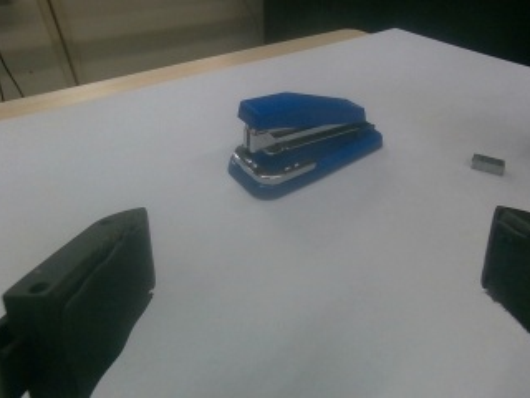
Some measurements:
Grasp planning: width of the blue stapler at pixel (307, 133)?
around 68mm

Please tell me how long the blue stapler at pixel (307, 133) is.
around 113mm

